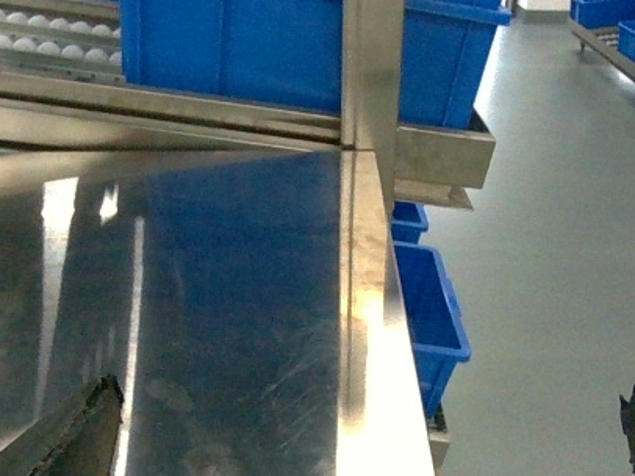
Relative to the camera, is point (316, 345) farther off than point (107, 147)?
Answer: no
point (288, 7) further than 1 m from cam
Answer: no
Give the depth of point (14, 133) relative to the camera. No need to be exact.
Answer: 0.75 m
Which has more distance from the camera: point (297, 135) or point (71, 22)?
Answer: point (71, 22)
Quick one: depth of point (419, 126)? No need to be exact.
Answer: 0.80 m
How far off is point (71, 22) from point (288, 7)? No need to be exact.
Answer: 0.57 m
